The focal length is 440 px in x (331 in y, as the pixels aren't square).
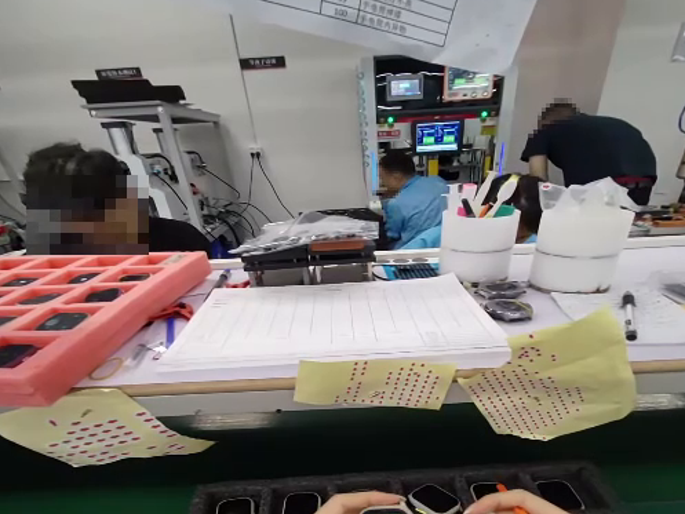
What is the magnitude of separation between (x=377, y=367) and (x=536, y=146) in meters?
2.163

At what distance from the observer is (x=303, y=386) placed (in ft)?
1.059

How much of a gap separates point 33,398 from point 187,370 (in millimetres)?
110

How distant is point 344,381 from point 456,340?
0.375 feet

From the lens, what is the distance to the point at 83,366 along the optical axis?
0.354 meters

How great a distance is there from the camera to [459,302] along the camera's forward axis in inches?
18.13

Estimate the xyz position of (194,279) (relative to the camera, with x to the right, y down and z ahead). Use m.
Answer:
(-0.193, 0.040, 0.584)

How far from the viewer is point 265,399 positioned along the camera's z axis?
34.2 cm

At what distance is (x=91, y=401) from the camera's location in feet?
1.112

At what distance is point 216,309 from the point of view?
1.580ft

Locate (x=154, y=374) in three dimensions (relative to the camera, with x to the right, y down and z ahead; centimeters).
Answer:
(-15.5, 12.6, 34.5)

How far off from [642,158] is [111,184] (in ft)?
6.445

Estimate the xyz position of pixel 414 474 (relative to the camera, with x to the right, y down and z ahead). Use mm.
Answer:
(78, 307, 414)

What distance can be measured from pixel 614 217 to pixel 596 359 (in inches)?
8.97

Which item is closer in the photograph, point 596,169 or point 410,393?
point 410,393

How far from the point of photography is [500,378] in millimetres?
324

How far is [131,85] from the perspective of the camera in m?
2.151

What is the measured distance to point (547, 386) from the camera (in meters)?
0.327

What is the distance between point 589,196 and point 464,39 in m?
0.290
